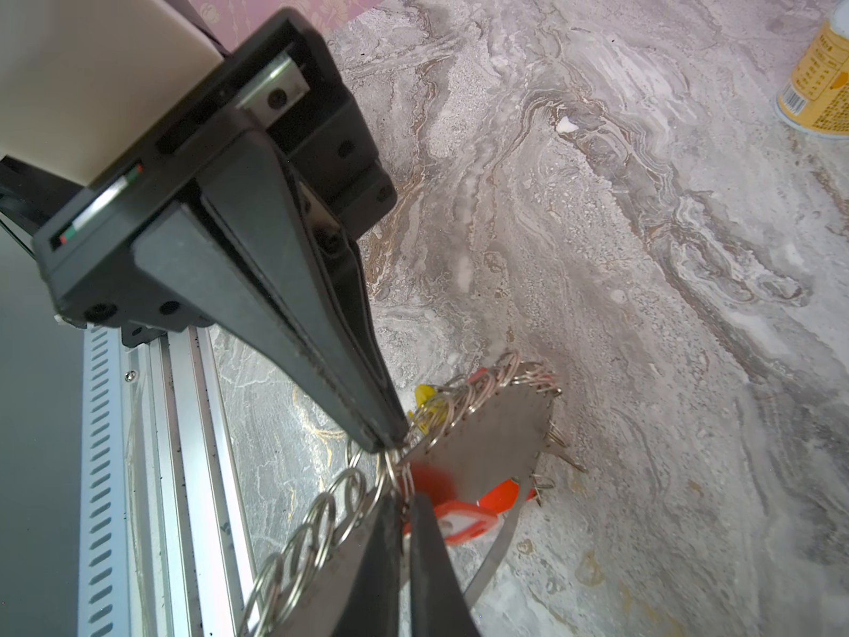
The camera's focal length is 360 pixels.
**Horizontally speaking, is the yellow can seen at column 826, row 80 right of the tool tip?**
Yes

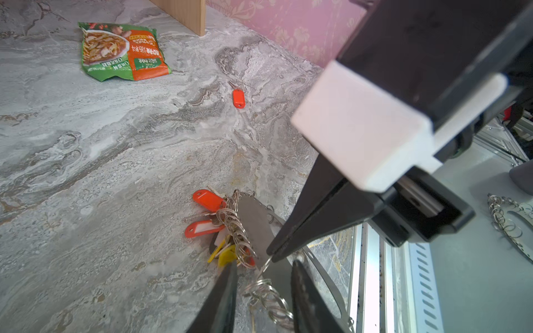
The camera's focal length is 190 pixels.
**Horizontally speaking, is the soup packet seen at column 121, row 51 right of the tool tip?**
No

